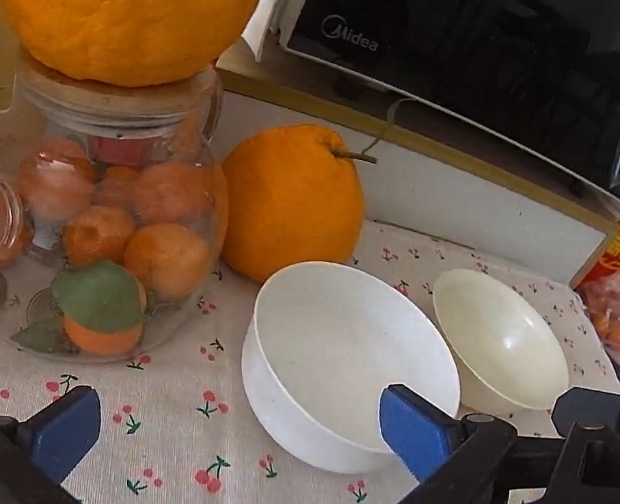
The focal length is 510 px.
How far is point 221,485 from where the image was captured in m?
0.195

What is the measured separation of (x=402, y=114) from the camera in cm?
41.3

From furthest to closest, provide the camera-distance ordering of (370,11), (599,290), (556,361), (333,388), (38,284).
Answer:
(599,290) → (556,361) → (370,11) → (333,388) → (38,284)

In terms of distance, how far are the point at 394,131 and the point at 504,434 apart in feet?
1.096

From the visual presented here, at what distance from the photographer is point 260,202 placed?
0.264 m

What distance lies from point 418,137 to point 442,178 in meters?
0.049

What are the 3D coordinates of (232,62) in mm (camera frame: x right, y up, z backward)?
(-54, 141, -355)

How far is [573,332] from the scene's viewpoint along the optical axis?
1.443 ft

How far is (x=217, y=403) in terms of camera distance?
0.738ft

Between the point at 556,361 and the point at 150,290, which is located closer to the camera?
the point at 150,290

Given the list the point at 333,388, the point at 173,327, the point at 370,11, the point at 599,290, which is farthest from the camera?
the point at 599,290

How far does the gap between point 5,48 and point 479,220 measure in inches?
16.39

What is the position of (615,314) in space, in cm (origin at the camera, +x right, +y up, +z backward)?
(43.5, -8.1, -62.1)

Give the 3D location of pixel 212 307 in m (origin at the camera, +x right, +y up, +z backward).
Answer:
(-0.052, -0.030, -0.269)

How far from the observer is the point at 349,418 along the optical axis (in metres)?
0.254

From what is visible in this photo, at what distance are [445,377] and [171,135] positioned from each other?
170 millimetres

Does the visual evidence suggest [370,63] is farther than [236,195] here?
Yes

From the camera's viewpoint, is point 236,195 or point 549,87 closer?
point 236,195

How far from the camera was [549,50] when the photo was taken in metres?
0.329

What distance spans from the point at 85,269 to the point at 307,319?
11.5 cm

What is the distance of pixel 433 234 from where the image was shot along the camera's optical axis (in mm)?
469

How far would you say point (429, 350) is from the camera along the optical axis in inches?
10.15

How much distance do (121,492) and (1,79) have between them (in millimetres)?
238
